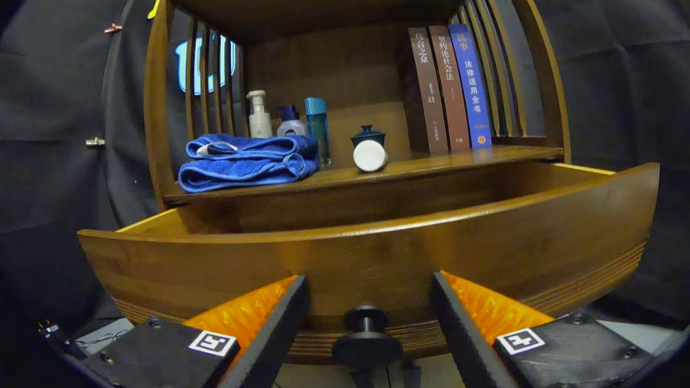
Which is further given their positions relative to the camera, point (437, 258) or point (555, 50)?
point (555, 50)

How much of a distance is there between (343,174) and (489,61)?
36.9cm

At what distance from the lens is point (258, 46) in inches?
23.02

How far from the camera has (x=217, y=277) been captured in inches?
6.22

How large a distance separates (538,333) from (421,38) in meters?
0.52

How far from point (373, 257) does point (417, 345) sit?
0.275 feet

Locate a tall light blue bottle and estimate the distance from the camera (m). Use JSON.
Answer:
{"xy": [317, 127], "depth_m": 0.486}

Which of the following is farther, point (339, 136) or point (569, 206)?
point (339, 136)

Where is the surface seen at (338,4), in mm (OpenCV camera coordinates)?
(-25, -448, 437)

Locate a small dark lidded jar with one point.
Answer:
(367, 136)

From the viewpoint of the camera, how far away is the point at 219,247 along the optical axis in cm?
15.3

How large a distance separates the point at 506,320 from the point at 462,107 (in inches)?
17.32

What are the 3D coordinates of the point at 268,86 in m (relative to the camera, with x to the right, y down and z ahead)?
(-0.195, -0.299, 0.608)

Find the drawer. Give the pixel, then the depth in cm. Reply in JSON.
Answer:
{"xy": [380, 248], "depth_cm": 14.3}

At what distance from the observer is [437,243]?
0.462 feet

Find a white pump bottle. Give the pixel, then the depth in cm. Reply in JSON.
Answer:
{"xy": [257, 116], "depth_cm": 50.1}

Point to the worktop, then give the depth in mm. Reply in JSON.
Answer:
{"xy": [430, 166], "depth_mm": 289}

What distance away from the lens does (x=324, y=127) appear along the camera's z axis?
19.47 inches

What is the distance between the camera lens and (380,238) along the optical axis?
0.466 ft

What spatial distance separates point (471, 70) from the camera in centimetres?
40.3

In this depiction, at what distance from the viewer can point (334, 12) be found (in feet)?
1.56

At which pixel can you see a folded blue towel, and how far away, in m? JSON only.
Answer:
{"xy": [247, 161], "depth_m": 0.322}
